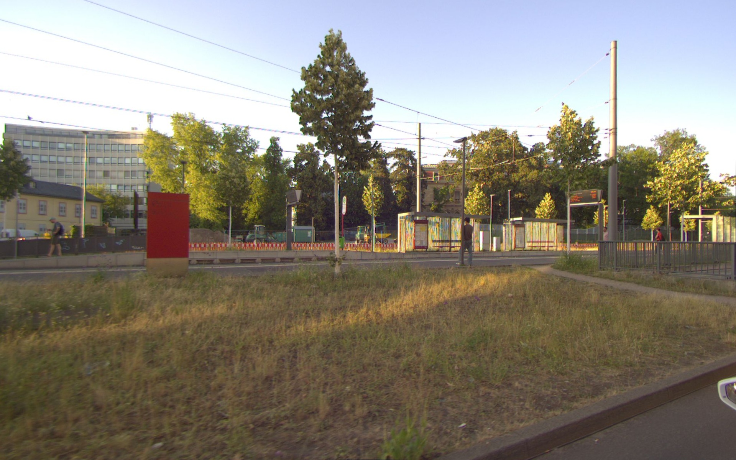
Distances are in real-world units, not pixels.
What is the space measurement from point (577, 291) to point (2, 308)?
10750 mm

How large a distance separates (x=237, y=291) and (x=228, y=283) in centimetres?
80

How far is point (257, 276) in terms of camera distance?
9477mm

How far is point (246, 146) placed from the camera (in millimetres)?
67643

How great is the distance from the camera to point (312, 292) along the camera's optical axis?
25.8 feet

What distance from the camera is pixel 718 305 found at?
7.92 metres

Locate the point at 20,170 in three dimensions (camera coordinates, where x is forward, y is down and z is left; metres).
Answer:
(17.62, -2.78, 16.35)

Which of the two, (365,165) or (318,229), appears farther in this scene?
(318,229)

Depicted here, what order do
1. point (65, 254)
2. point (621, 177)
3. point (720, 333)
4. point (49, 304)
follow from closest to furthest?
point (720, 333) < point (49, 304) < point (65, 254) < point (621, 177)

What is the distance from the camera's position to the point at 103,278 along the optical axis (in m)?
8.23

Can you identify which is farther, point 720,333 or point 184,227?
point 184,227

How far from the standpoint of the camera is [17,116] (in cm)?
1360

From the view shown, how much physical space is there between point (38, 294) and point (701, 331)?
11187 millimetres

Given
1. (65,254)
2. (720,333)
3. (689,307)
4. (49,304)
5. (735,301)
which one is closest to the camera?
(720,333)

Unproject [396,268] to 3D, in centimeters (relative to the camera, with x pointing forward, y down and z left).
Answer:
(1056, 97, -73)

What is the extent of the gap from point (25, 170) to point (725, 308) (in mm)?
26002

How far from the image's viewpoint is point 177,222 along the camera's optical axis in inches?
363

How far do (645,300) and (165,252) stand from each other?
11.1 metres

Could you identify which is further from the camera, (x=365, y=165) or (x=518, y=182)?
(x=518, y=182)

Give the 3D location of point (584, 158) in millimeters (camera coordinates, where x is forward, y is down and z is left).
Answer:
(14097, -2663, -7995)

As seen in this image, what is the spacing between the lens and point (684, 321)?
6557 millimetres

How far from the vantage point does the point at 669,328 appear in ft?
20.2

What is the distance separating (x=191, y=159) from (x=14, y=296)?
193 ft
